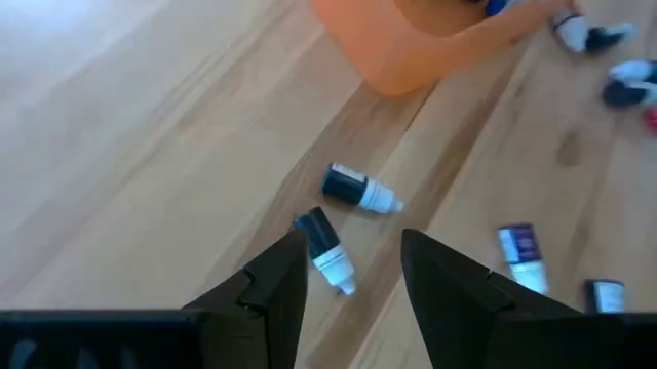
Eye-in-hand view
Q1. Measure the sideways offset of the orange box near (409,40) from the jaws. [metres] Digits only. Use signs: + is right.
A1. 0.03

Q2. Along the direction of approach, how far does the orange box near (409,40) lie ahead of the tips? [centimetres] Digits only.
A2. 11

